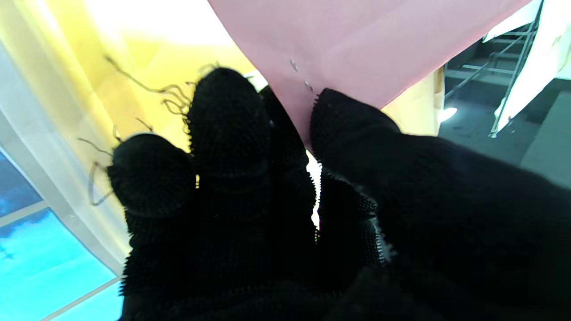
the surface at (8,227) distance from viewpoint = 33.9 cm.
range delta the surface at (496,76) minus the surface at (135,76) = 374.1 cm.
the surface at (90,265) distance from viewpoint = 42.2 cm.
the surface at (485,115) compared to the surface at (21,122), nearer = The surface at (21,122).
distance the surface at (90,265) to the surface at (135,76) = 33.5 cm.
the surface at (63,23) depth value = 30.2 cm.
